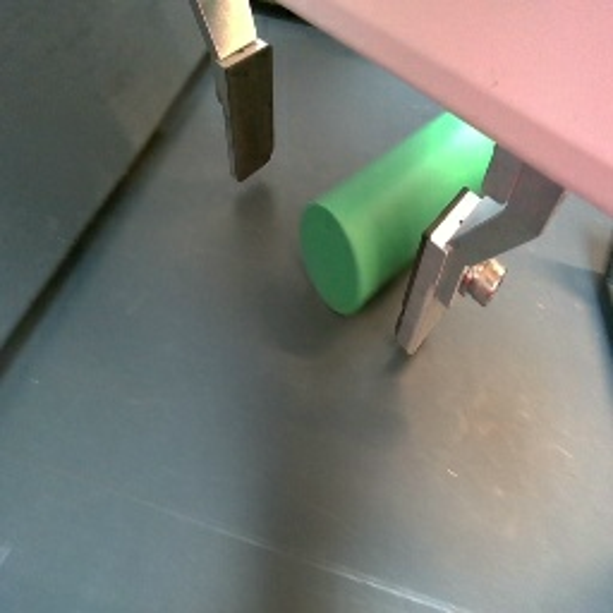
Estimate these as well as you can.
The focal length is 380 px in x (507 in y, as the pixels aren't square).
- sensor-to-peg located at (396,216) distance (metres): 0.128
- true distance pixel (460,568) to pixel (506,456) (metres): 0.033
- viewer distance to pixel (329,195) (metres): 0.128
